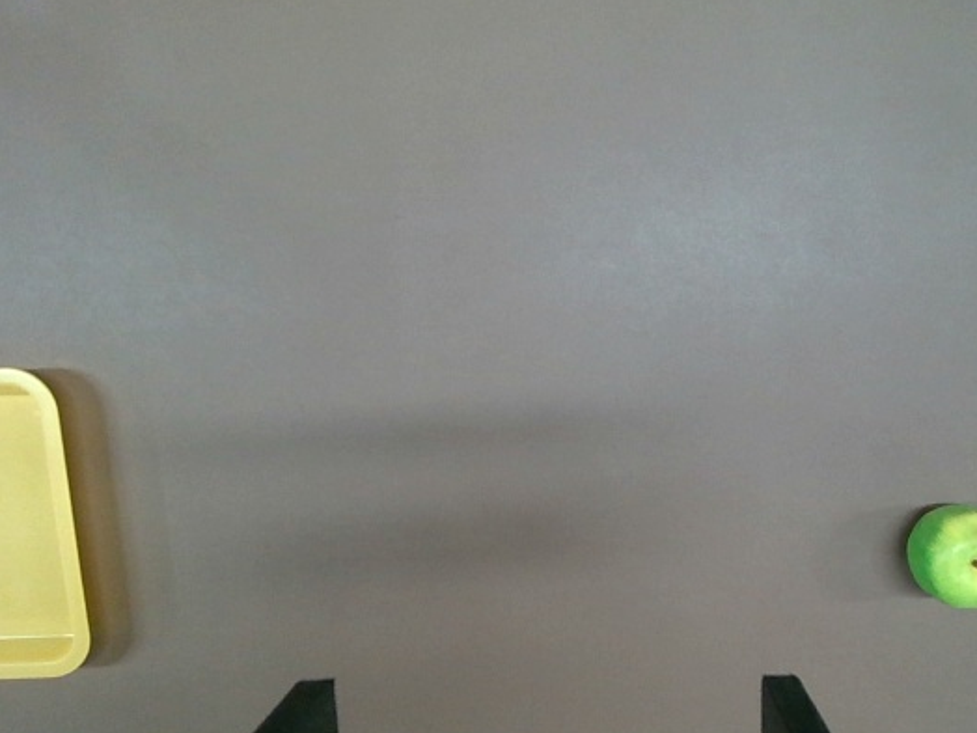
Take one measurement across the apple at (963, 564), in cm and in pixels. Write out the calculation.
Actual span ≈ 7.8 cm
Edges: (963, 506), (963, 607)
Span in the image = 607 - 506 = 101 px
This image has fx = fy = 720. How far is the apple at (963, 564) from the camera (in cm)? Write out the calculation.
Distance = focal length × actual span / span in the image = 720 × 7.8 / 101 = 55.6 cm
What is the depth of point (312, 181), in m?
0.57
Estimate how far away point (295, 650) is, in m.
0.64
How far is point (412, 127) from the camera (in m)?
0.57
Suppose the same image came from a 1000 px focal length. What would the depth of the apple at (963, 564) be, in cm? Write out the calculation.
Distance = focal length × actual span / span in the image = 1000 × 7.8 / 101 = 77.2 cm
